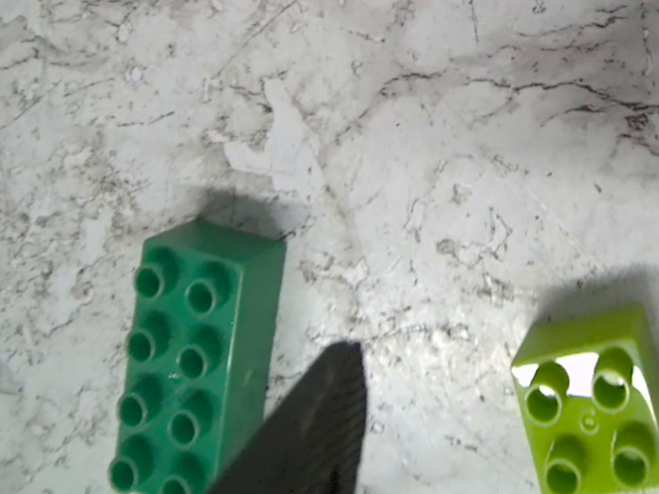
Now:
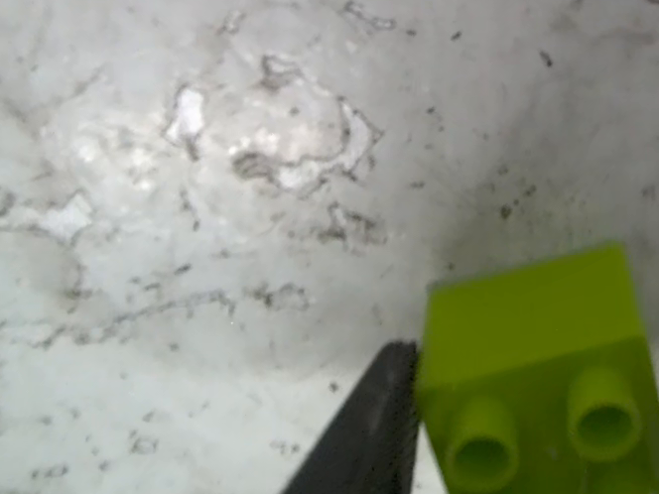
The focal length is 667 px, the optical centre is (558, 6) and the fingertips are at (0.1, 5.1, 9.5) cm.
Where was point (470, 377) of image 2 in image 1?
[537, 361]
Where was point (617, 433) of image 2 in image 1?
[617, 399]
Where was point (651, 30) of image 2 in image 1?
[655, 171]
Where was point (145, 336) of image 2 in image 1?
[384, 350]
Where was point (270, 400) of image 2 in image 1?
[446, 403]
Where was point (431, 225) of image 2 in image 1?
[537, 289]
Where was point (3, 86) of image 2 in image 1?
[337, 198]
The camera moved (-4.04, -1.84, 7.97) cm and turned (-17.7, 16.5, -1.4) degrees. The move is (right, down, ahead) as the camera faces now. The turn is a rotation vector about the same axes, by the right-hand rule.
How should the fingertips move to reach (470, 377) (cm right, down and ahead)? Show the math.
In image 1: (537, 361)
Lens distortion: small
Corrected for the turn = (537, 361) rotated by (17.7, -16.5, 1.4) degrees = (343, 135)
Shift in y = 135 - 377 = -242 px
Pixels from centre = 135 - 6 = 129 px
Depth = (focal length × move down - pixels from centre × move ahead) / shift = (667 × (-1.84) - 129 × 7.97) / (-242) = (-1227.28 - 1028.13) / (-242) = -2255.41 / (-242) = 9.3 cm
Right of the camera ≈ -1.2 cm
Down from the camera ≈ 4.8 cm
Offset = (right, down, depth) - fingertips = (-1.2, 4.8, 9.3) - (0.1, 5.1, 9.5) = (-1.3, -0.3, -0.2) cm
Would the fingertips close on that exact spot? yes
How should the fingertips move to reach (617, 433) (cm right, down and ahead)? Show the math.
In image 1: (617, 399)
Lens distortion: small
Corrected for the turn = (617, 399) rotated by (17.7, -16.5, 1.4) degrees = (420, 160)
Shift in y = 160 - 433 = -273 px
Pixels from centre = 160 - 6 = 154 px
Depth = (focal length × move down - pixels from centre × move ahead) / shift = (667 × (-1.84) - 154 × 7.97) / (-273) = (-1227.28 - 1227.38) / (-273) = -2454.66 / (-273) = 9.0 cm
Right of the camera ≈ 0.8 cm
Down from the camera ≈ 5.4 cm
Offset = (right, down, depth) - fingertips = (0.8, 5.4, 9.0) - (0.1, 5.1, 9.5) = (0.7, 0.3, -0.5) cm
Would the fingertips close on that exact spot? yes
